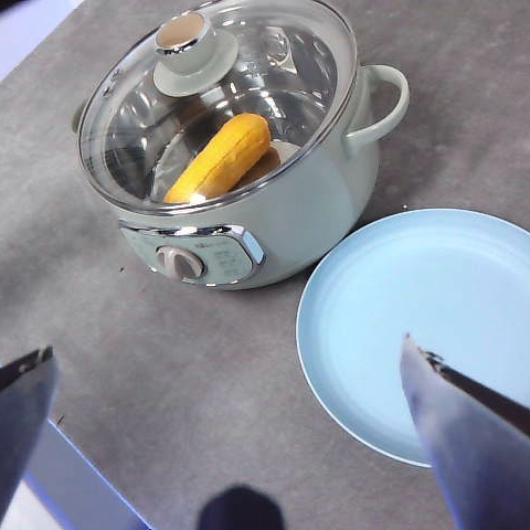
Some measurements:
- Determine the left-right offset of the plate at 463,281 from the fingertips.
1) 18.1 centimeters to the right 2) 18.1 centimeters to the left
- 1
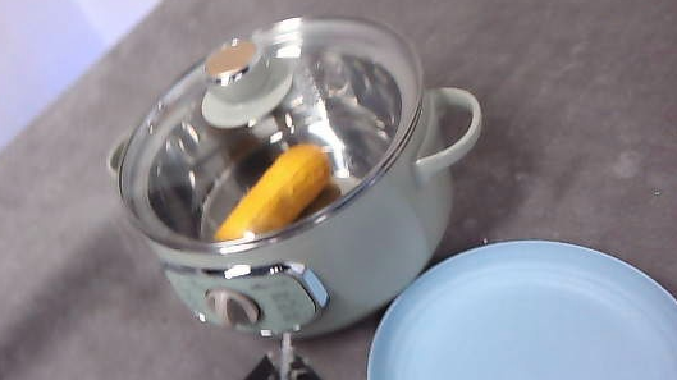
- Determine the left-right offset of the plate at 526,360 from the fingertips.
1) 16.4 centimeters to the right 2) 16.4 centimeters to the left
- 1
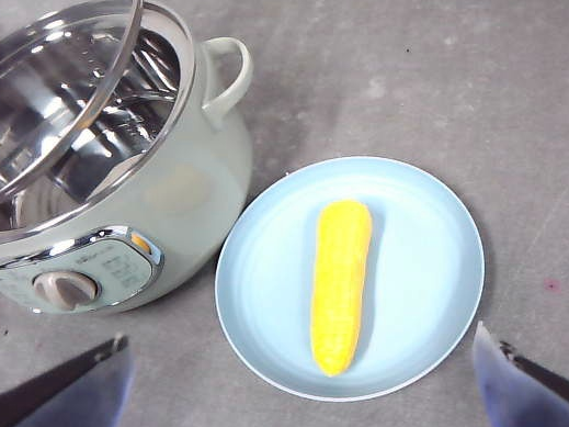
- Determine the left-right offset of the corn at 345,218 from the fingertips.
1) 3.0 centimeters to the right 2) 3.0 centimeters to the left
- 1
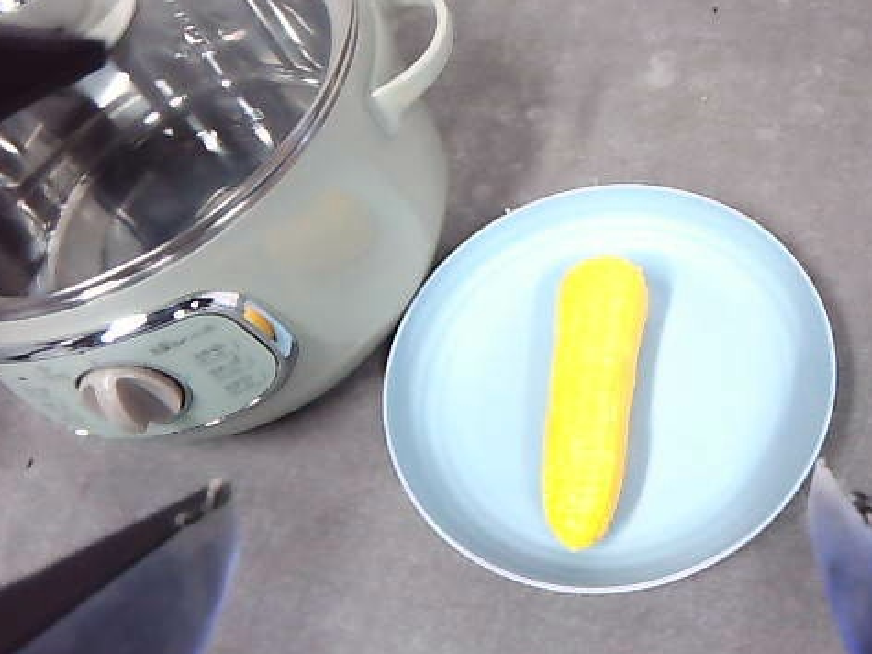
- Determine the left-right offset of the plate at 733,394 from the fingertips.
1) 9.0 centimeters to the left 2) 9.0 centimeters to the right
- 2
